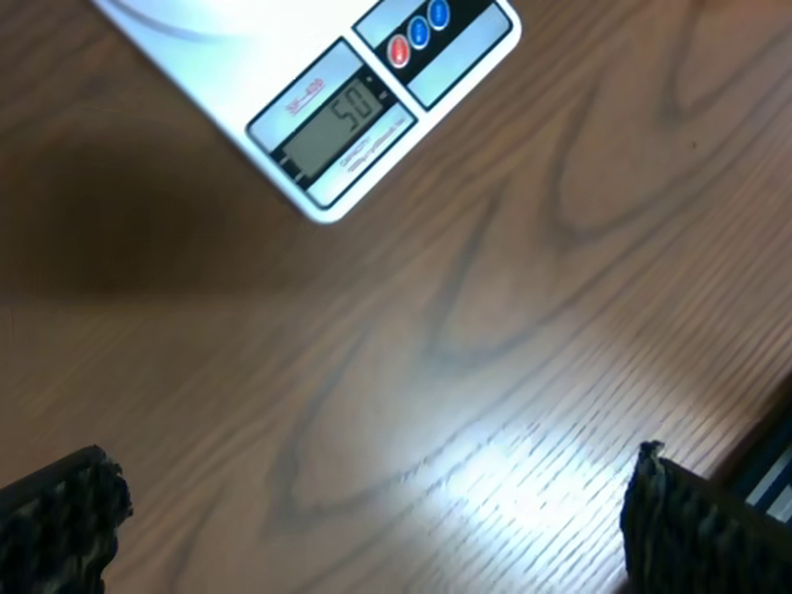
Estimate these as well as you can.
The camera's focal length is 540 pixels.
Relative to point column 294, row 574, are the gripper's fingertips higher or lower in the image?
higher
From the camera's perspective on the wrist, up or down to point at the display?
up
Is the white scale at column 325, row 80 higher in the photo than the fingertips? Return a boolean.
true
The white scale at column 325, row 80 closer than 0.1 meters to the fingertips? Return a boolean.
false
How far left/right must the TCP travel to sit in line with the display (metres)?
0.017 meters to the left
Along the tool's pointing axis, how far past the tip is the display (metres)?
0.205 meters
